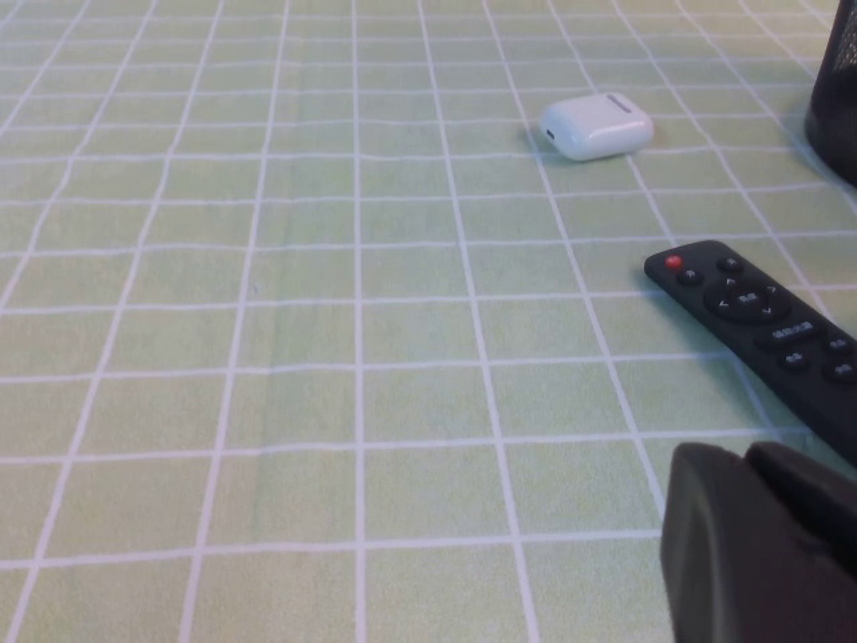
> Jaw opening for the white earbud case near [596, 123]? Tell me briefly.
Just about 53 mm.
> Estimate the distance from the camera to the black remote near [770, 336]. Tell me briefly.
About 298 mm.
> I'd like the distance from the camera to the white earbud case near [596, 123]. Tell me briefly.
It's 418 mm away.
